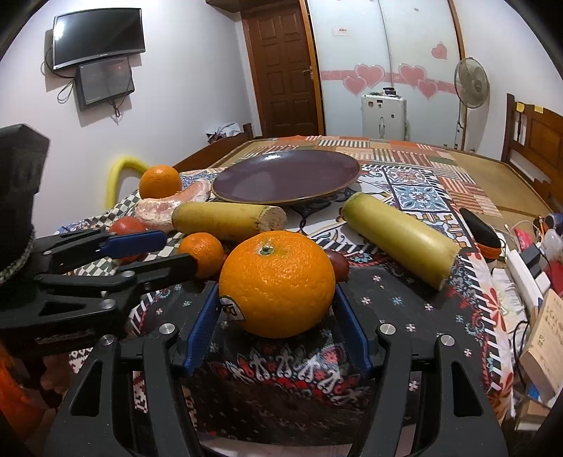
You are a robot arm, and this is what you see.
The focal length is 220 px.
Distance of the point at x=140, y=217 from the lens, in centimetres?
Roughly 21.3 centimetres.
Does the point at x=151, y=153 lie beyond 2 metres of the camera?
No.
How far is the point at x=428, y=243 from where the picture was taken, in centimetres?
Roughly 11.9 centimetres.
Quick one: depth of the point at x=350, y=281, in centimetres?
Roughly 14.5 centimetres.
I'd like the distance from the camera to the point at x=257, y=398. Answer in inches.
Roughly 4.3 inches.
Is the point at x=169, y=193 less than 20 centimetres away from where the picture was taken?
No.
